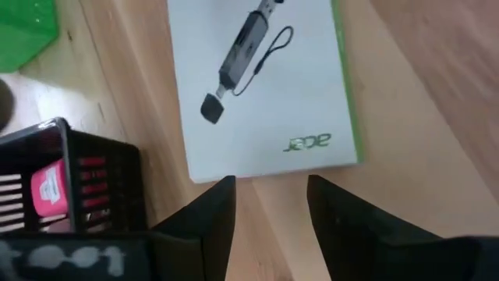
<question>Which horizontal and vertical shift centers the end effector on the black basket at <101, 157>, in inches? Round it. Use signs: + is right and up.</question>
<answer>[-4, 0]</answer>
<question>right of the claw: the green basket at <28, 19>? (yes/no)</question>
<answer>no</answer>
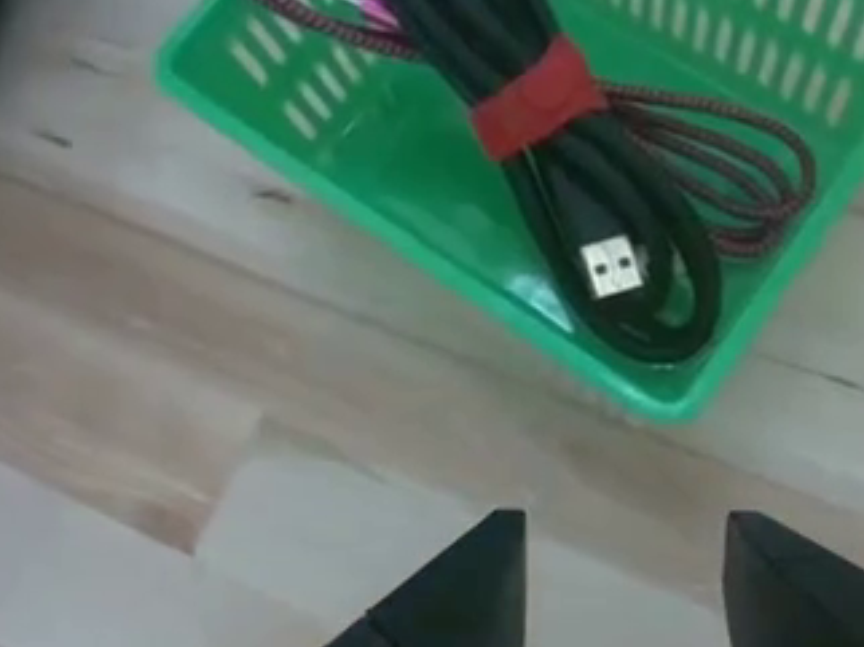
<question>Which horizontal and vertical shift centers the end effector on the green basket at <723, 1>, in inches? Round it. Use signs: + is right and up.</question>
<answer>[1, 3]</answer>
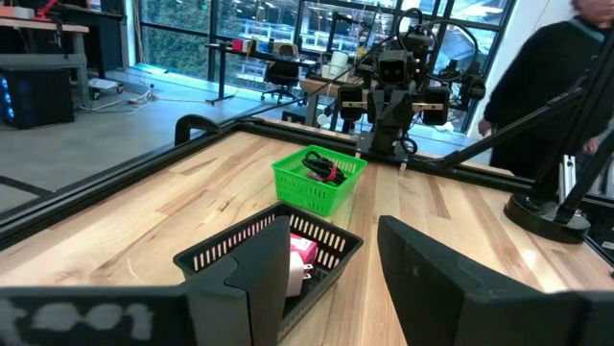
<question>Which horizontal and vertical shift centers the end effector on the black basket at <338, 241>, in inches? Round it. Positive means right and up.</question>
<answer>[1, -5]</answer>
